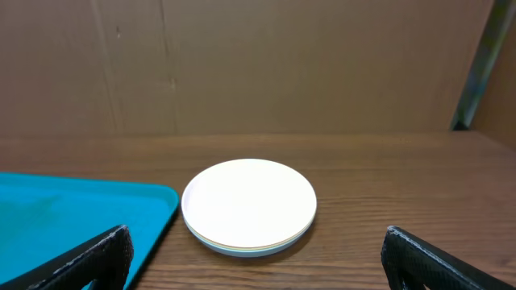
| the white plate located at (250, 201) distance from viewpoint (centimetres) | 39 |
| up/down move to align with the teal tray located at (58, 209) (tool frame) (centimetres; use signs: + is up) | -18 |
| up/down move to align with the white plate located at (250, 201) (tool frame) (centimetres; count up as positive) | -17 |
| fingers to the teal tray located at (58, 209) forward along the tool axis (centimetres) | 24 |
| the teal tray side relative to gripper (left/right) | left |
